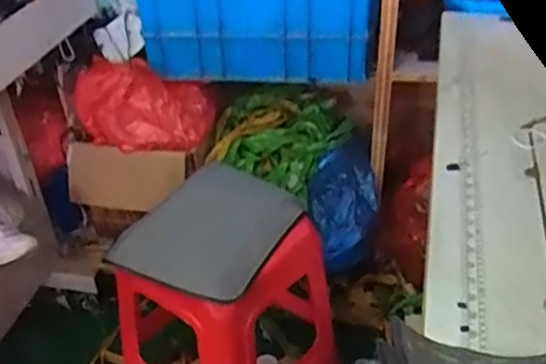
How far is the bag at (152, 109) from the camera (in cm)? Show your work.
Opposite edges: (72, 102), (216, 108)
Real size ≈ 36.8 cm
Size in pixels = √((216 - 72)² + (108 - 102)²) = 144 px
Focal length ≈ 630 px
Depth = focal length × real size / size in pixels = 630 × 36.8 / 144 = 161.0 cm
